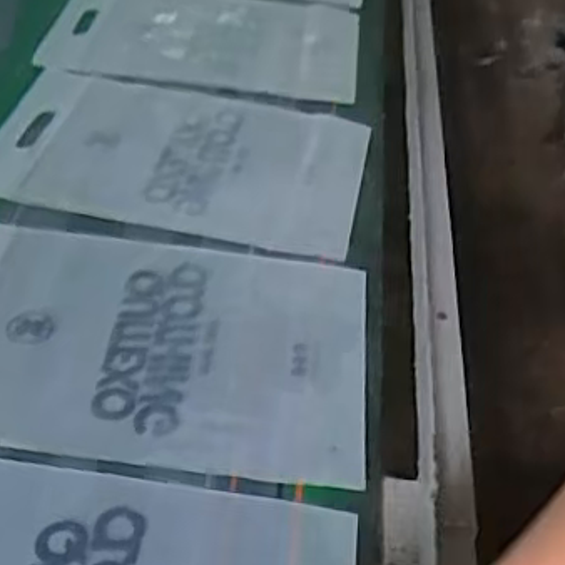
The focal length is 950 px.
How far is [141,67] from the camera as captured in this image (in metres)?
1.065

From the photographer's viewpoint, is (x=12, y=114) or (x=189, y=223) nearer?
(x=189, y=223)

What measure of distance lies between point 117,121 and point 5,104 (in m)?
0.123

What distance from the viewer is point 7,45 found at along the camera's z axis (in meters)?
1.049

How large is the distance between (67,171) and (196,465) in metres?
0.359

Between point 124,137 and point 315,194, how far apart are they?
0.653ft

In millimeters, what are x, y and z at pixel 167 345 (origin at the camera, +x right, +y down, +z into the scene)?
(-90, 49, 735)

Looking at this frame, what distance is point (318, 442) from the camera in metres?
0.679

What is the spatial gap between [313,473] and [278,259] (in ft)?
0.782

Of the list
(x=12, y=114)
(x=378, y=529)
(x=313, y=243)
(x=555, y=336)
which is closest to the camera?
(x=378, y=529)

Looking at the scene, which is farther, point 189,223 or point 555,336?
point 555,336

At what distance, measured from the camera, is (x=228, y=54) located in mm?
1106

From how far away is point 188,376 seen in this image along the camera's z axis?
2.331 feet

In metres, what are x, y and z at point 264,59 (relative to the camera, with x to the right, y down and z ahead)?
(-0.021, -0.255, 1.102)

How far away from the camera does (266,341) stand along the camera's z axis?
2.463 feet

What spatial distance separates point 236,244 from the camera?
33.38 inches

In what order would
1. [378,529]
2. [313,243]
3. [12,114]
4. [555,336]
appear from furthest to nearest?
[555,336], [12,114], [313,243], [378,529]

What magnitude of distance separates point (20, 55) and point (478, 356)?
1252 mm

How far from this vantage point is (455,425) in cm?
70.2

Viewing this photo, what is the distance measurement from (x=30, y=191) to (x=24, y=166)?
0.138ft

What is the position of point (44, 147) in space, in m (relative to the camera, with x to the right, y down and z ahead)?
(-0.231, -0.130, 0.914)

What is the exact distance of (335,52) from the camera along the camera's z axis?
1.191 m
